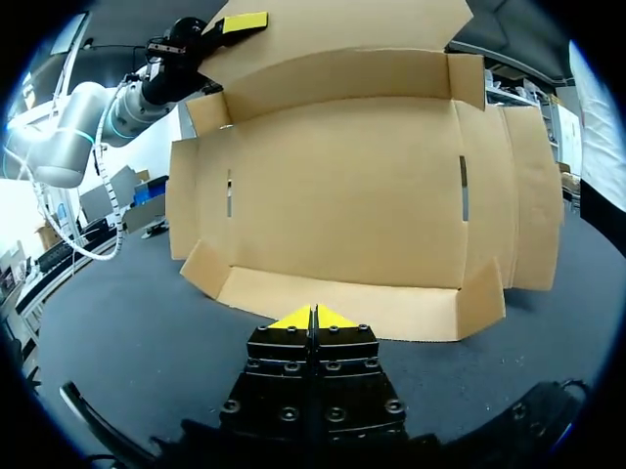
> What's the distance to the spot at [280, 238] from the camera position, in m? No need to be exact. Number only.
0.16
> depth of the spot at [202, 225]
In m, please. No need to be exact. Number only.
0.20
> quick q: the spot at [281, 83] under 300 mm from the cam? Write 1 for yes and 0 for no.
1
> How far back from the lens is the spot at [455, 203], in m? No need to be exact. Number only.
0.11
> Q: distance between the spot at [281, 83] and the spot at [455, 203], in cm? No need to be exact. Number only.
16
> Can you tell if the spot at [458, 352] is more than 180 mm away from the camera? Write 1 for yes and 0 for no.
0
